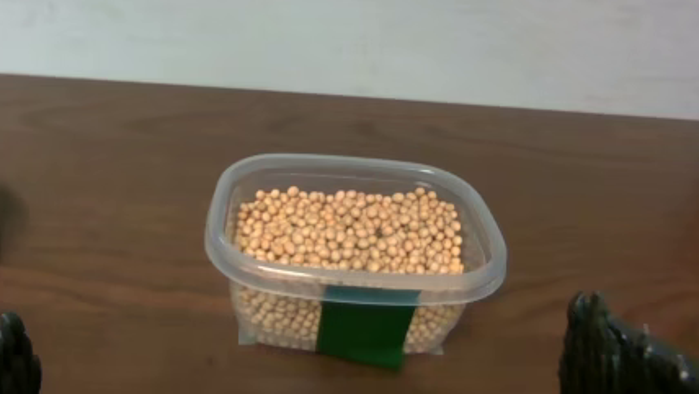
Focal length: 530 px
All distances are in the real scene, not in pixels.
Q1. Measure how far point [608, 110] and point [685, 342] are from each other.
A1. 0.384 metres

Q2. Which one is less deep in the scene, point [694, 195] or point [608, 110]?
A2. Point [694, 195]

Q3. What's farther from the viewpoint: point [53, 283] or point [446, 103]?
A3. Point [446, 103]

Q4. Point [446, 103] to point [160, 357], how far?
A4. 0.454 metres

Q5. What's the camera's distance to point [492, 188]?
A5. 0.482 metres

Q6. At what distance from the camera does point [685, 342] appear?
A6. 0.351 metres

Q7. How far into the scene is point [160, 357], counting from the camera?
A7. 0.285 metres

